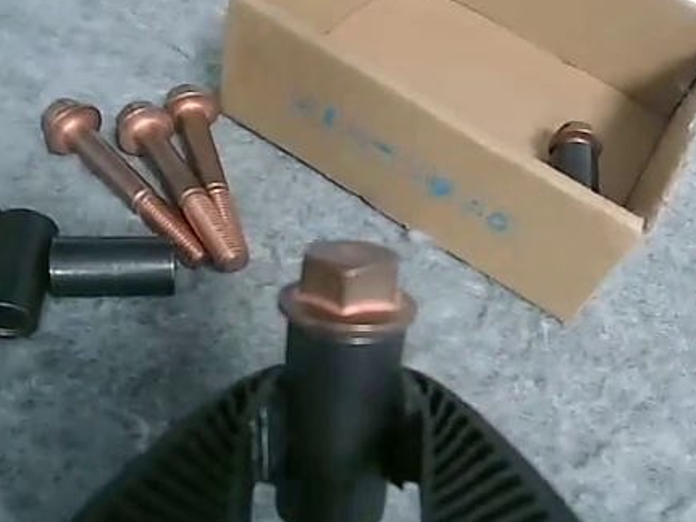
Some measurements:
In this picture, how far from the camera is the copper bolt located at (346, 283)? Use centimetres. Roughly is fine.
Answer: approx. 11 centimetres
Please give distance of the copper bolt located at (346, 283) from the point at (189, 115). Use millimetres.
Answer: approx. 168 millimetres
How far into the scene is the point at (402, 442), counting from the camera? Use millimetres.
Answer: approx. 119 millimetres
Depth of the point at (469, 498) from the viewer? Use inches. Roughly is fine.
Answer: approx. 4 inches
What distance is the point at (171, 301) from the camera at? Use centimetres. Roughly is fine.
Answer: approx. 22 centimetres
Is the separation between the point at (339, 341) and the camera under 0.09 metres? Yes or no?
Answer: no
